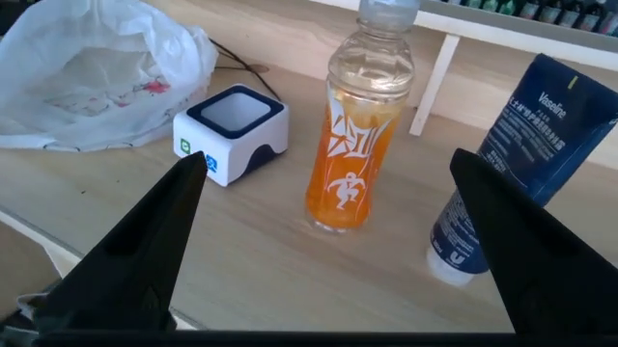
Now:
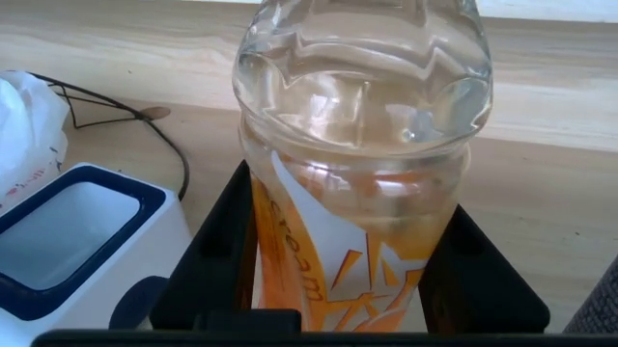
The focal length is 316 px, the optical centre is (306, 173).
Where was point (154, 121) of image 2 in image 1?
[259, 74]
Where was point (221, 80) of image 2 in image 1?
[310, 53]
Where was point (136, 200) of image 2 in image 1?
[268, 106]
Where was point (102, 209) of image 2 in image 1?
[250, 107]
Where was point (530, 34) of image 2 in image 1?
[529, 58]
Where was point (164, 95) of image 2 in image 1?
[266, 57]
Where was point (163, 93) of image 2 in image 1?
[266, 56]
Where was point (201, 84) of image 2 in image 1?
[295, 53]
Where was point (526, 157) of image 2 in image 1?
hidden
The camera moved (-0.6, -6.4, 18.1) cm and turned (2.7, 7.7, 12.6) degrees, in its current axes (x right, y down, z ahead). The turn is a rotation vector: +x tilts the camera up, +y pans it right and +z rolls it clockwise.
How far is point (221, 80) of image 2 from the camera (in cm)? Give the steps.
Same point in image 1: (310, 53)
Lens distortion: small
Corrected for the turn = (310, 53) rotated by (-2.7, -7.7, -12.6) degrees = (243, 75)
Shift in x = 243 - 221 = 22 px
Pixels from centre = 243 - 306 = -63 px
Depth = (focal length * move right - pixels from centre * move ahead) / shift = (316 * (-0.6) - (-63) * 18.1) / 22 = (-189.6 - (-1140.3)) / 22 = 950.7 / 22 = 43.2 cm
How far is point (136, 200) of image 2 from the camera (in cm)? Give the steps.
Same point in image 1: (268, 106)
Lens distortion: small
Corrected for the turn = (268, 106) rotated by (-2.7, -7.7, -12.6) degrees = (212, 134)
Shift in x = 212 - 136 = 76 px
Pixels from centre = 212 - 306 = -94 px
Depth = (focal length * move right - pixels from centre * move ahead) / shift = (316 * (-0.6) - (-94) * 18.1) / 76 = (-189.6 - (-1701.4)) / 76 = 1511.8 / 76 = 19.9 cm
